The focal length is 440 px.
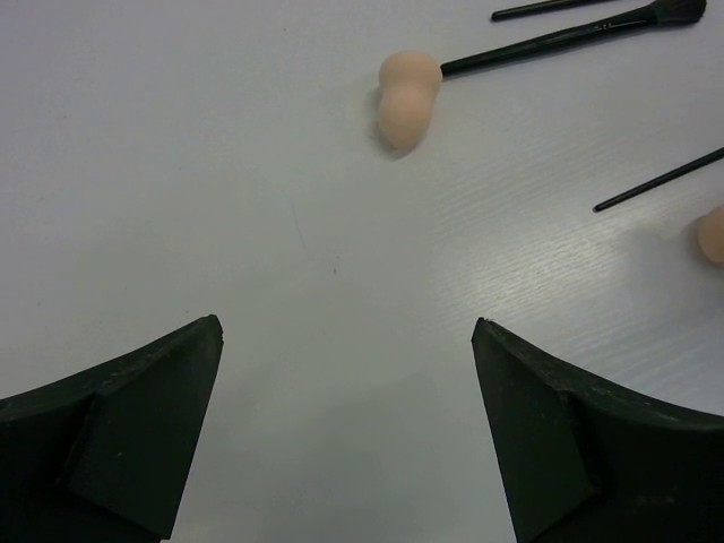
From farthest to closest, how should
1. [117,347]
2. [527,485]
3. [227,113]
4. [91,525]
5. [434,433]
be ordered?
[227,113] → [117,347] → [434,433] → [527,485] → [91,525]

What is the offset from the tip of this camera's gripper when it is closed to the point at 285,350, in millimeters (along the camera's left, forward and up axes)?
(44, 128, -30)

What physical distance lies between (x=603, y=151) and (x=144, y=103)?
319 mm

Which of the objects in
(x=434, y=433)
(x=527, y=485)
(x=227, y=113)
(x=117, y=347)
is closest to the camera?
(x=527, y=485)

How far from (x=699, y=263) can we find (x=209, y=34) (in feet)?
1.193

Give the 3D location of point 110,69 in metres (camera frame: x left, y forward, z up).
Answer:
(0.194, 0.332, 0.153)

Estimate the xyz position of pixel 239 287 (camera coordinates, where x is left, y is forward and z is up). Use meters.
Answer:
(0.082, 0.288, -0.010)

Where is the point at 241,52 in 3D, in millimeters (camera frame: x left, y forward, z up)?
(91, 321, 160)

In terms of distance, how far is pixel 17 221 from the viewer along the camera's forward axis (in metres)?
0.316

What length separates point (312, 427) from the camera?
0.266 meters

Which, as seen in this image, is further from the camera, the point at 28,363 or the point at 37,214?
the point at 37,214

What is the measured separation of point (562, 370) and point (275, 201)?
235 millimetres

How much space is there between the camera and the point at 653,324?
0.255 m

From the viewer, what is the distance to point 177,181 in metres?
0.307

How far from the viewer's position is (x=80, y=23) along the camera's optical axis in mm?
343

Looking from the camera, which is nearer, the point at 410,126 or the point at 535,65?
the point at 410,126

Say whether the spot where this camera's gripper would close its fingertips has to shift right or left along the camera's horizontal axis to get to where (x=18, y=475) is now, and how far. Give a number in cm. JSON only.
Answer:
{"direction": "left", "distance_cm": 4.4}

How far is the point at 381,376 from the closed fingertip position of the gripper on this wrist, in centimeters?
12.7

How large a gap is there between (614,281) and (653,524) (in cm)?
22.9

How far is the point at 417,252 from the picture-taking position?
27.9cm

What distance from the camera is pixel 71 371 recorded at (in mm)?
290

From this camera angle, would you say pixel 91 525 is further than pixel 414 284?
No

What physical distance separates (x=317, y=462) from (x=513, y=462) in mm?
177

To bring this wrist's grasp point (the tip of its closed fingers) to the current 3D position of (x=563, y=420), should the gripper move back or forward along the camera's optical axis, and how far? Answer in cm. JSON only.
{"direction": "back", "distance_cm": 6.6}

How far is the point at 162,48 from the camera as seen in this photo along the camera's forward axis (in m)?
0.330

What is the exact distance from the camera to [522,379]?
104 mm

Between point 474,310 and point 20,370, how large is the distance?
0.301 meters
